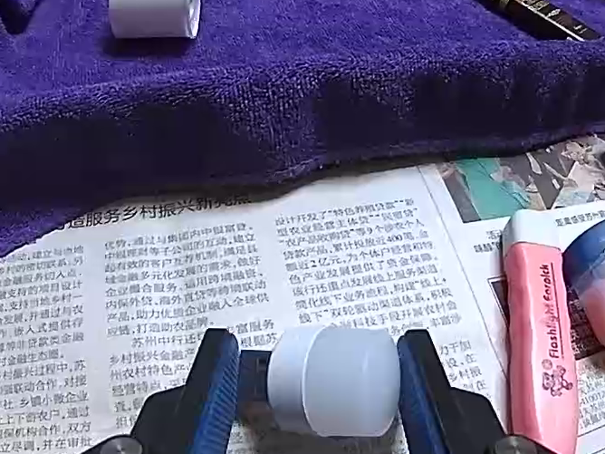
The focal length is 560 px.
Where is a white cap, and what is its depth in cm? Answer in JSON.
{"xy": [331, 378], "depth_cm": 10.4}
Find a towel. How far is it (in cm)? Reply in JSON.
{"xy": [231, 117], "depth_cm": 14.6}
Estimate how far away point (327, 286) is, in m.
0.149
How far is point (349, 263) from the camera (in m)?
0.154
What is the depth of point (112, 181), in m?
0.152
